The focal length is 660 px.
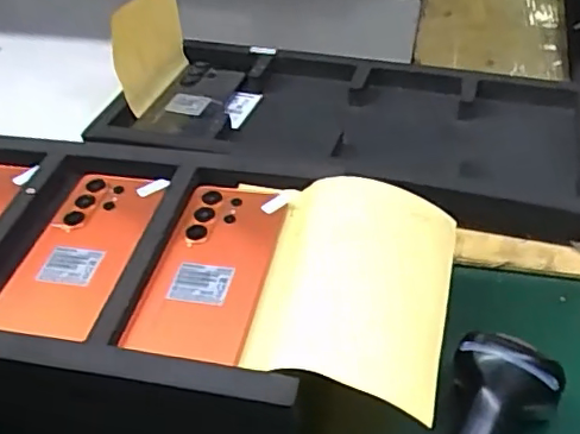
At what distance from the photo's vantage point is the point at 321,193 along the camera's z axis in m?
0.527

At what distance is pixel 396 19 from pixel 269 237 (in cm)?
66.5

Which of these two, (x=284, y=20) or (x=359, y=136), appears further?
(x=284, y=20)

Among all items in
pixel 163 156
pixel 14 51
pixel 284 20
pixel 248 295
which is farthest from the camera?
pixel 284 20

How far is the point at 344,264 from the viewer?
1.663ft

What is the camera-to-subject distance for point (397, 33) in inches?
42.39

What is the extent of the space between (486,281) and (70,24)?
931 millimetres

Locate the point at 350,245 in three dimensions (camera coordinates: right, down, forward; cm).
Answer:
(4.6, 2.2, 50.8)

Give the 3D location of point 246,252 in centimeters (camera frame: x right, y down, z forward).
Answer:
(-3.2, 2.6, 48.7)

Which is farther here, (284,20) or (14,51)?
(284,20)

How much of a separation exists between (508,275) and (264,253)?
0.218 m

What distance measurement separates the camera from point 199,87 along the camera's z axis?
78.7 cm

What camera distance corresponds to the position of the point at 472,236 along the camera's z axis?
1.937ft

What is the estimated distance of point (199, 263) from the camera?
478mm

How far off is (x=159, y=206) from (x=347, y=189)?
0.492ft

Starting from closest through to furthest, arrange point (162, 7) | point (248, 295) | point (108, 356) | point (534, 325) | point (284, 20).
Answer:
point (108, 356)
point (248, 295)
point (534, 325)
point (162, 7)
point (284, 20)

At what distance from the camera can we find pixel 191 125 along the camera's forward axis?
69.7 cm

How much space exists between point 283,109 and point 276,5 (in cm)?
43.3

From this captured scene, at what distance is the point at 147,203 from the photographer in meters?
0.538

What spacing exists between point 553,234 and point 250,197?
261 millimetres

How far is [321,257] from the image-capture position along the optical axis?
1.675 feet

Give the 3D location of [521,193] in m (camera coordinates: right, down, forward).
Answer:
(0.197, -0.020, 0.568)

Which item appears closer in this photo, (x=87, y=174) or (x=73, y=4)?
(x=87, y=174)
